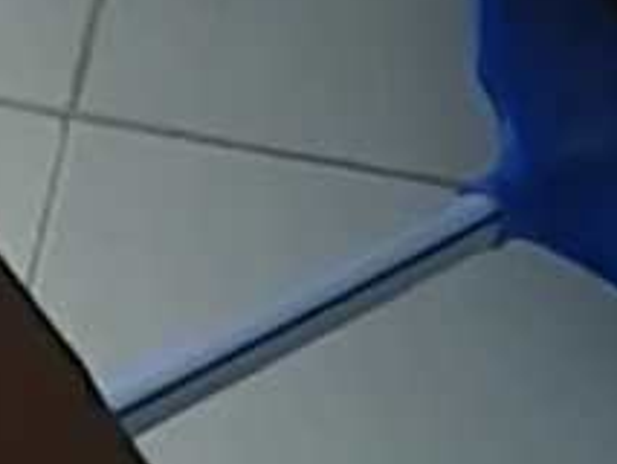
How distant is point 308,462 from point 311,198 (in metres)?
0.166

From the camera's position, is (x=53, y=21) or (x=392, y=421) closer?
(x=392, y=421)

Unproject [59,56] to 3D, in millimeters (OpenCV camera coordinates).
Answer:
(-107, -75, 823)

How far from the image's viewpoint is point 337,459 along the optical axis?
66.2 centimetres

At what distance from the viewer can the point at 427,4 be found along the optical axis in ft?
2.685

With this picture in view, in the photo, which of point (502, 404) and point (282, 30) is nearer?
point (502, 404)

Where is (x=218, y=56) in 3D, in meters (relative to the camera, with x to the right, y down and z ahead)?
(-0.038, -0.075, 0.821)

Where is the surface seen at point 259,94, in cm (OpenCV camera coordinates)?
(-2.1, -5.8, 81.4)

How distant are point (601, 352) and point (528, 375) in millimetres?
26

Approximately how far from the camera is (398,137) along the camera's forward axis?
80.1 centimetres

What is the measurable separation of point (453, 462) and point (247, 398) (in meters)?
0.076

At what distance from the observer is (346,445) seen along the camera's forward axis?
0.661 m

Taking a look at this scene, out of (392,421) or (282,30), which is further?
(282,30)

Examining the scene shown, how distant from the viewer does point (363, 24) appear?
819 millimetres

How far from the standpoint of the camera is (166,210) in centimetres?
80.2

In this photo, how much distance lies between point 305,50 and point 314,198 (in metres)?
0.066

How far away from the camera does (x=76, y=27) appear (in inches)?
32.58

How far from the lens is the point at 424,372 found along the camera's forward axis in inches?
25.90

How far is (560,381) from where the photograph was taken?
0.666 metres

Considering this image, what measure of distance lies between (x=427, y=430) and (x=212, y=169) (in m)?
0.189

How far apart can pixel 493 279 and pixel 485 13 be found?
9.5 centimetres
